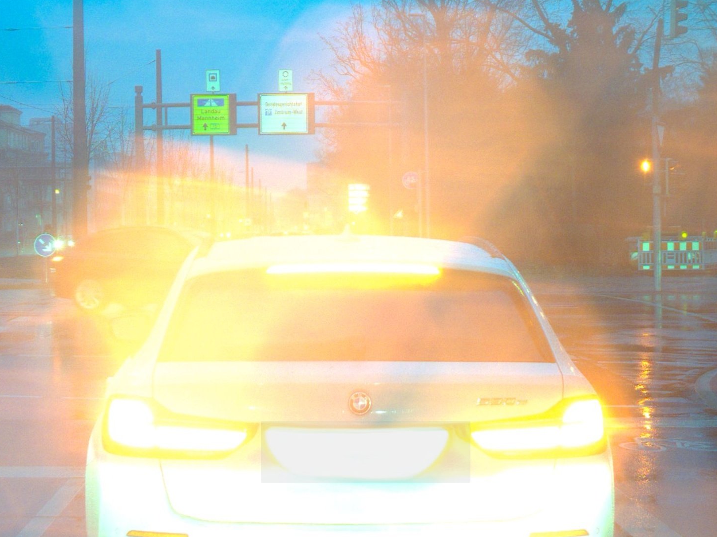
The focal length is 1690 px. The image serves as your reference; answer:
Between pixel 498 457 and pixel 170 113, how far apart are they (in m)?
65.2

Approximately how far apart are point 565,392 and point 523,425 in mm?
174

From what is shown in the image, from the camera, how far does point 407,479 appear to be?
5.18 m

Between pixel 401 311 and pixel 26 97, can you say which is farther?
pixel 26 97

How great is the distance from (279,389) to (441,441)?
1.70ft

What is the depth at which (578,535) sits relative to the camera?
523 cm

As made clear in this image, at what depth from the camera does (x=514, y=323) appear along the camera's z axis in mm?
5293

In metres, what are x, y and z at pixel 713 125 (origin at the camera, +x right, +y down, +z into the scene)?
(3.60, -1.45, 17.27)

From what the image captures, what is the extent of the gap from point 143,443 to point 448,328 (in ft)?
3.30

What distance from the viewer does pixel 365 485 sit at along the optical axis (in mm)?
5160

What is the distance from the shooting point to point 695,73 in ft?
56.7

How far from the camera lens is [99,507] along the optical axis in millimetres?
5255

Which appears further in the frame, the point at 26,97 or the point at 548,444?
the point at 26,97

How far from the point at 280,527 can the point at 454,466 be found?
56 cm

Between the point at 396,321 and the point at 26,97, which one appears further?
the point at 26,97

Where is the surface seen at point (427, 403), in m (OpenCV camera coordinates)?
(0.21, 0.41, 5.20)

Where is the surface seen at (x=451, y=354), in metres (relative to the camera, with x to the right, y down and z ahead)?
(0.29, 0.26, 5.21)

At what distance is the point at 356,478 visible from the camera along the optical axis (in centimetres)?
518

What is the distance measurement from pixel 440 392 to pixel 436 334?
0.17 meters

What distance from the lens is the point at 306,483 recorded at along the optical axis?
514 cm

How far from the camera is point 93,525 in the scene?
5.21 m
